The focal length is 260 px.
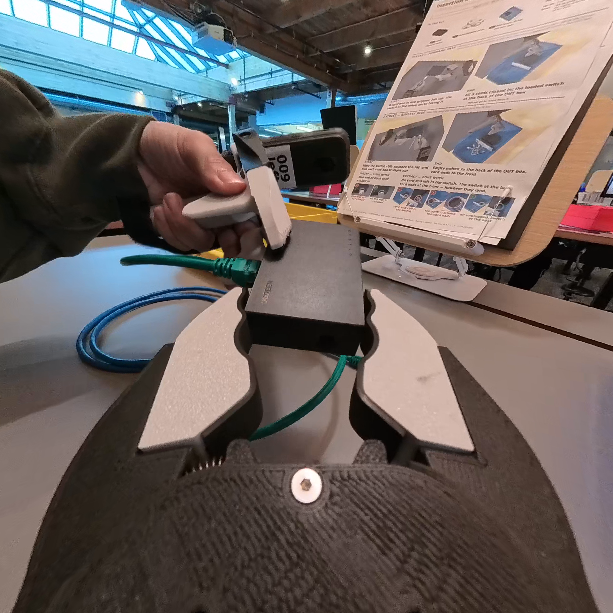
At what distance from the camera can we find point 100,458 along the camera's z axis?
0.058 m

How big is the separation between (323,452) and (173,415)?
0.481 feet

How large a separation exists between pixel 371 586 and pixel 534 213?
1.455 ft

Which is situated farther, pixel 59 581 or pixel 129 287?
pixel 129 287

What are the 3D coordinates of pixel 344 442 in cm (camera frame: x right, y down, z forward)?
(2.9, 10.1, 19.2)

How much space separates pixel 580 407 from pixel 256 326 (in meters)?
0.316

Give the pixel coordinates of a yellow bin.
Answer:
(308, 212)

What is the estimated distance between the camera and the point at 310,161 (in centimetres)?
23.8

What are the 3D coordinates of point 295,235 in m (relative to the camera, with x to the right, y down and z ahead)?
(-0.006, -0.041, 0.150)

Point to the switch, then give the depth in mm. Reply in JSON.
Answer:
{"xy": [308, 287], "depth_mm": 122}

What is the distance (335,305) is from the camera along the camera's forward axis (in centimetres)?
11.4

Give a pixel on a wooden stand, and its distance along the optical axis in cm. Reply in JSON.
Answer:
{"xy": [554, 206], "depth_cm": 32.5}

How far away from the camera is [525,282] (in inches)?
67.80

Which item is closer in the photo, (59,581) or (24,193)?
(59,581)

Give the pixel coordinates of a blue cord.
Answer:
(99, 331)

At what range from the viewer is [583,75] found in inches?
12.90

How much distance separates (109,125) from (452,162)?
0.439m

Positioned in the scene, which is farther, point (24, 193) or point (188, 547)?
point (24, 193)

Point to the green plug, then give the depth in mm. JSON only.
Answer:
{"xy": [242, 268], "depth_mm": 140}

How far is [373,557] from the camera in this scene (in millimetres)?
41

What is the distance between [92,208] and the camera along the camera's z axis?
0.655 feet

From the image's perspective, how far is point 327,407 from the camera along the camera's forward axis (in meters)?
0.219
